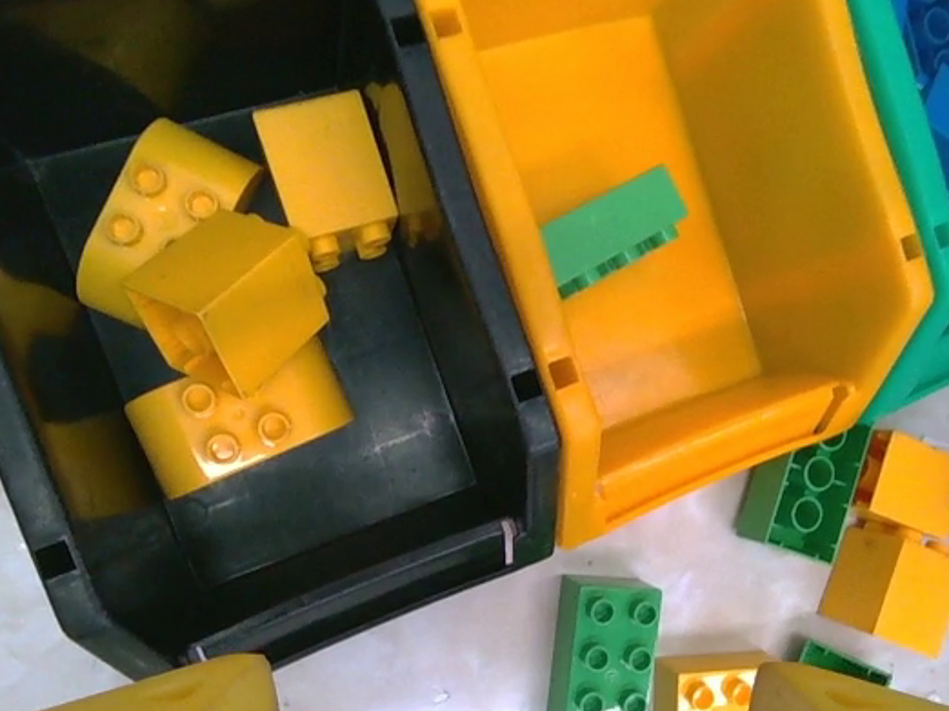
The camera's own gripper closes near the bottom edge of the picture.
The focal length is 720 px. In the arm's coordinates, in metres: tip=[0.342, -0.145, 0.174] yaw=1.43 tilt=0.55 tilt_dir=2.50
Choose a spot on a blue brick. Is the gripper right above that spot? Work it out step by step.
Blue brick: at (939, 33)
Spot straight below the gripper: (397, 564)
Gap right in the image ~ 0.209 m
Gap up in the image ~ 0.196 m
Image right, in the arm's axes = (cos(yaw), sin(yaw)) = (cos(1.43), sin(1.43)) = (0.140, 0.990)
Image up, in the arm's axes = (-sin(yaw), cos(yaw)) = (-0.990, 0.140)
Move = gap right * image right + gap up * image up = 0.209 * (0.140, 0.990) + 0.196 * (-0.990, 0.140) = (-0.165, 0.234) m
New position = tip + move = (0.342, -0.145) + (-0.165, 0.234) = (0.177, 0.089) m
Distance to move = sqrt((-0.165)**2 + 0.234**2) = 0.286 m
Lined up (within 0.02 m)? 0.286 >= 0.02, so no
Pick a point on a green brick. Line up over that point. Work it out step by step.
Green brick: at (606, 619)
Spot straight below the gripper: (397, 564)
Gap right in the image ~ 0.075 m
Gap up in the image ~ -0.025 m
Image right, in the arm's axes = (cos(yaw), sin(yaw)) = (cos(1.43), sin(1.43)) = (0.140, 0.990)
Image up, in the arm's axes = (-sin(yaw), cos(yaw)) = (-0.990, 0.140)
Move = gap right * image right + gap up * image up = 0.075 * (0.140, 0.990) + (-0.025) * (-0.990, 0.140) = (0.035, 0.071) m
New position = tip + move = (0.342, -0.145) + (0.035, 0.071) = (0.377, -0.074) m
Distance to move = sqrt(0.035**2 + 0.071**2) = 0.079 m
Lined up before moving (within 0.02 m)? 0.079 >= 0.02, so no
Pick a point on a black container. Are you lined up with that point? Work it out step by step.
Black container: at (417, 502)
Spot straight below the gripper: (397, 564)
Gap right in the image ~ 0.012 m
Gap up in the image ~ 0.015 m
Image right, in the arm's axes = (cos(yaw), sin(yaw)) = (cos(1.43), sin(1.43)) = (0.140, 0.990)
Image up, in the arm's axes = (-sin(yaw), cos(yaw)) = (-0.990, 0.140)
Move = gap right * image right + gap up * image up = 0.012 * (0.140, 0.990) + 0.015 * (-0.990, 0.140) = (-0.013, 0.014) m
New position = tip + move = (0.342, -0.145) + (-0.013, 0.014) = (0.329, -0.131) m
Distance to move = sqrt((-0.013)**2 + 0.014**2) = 0.019 m
Lined up (within 0.02 m)? 0.019 < 0.02, so yes
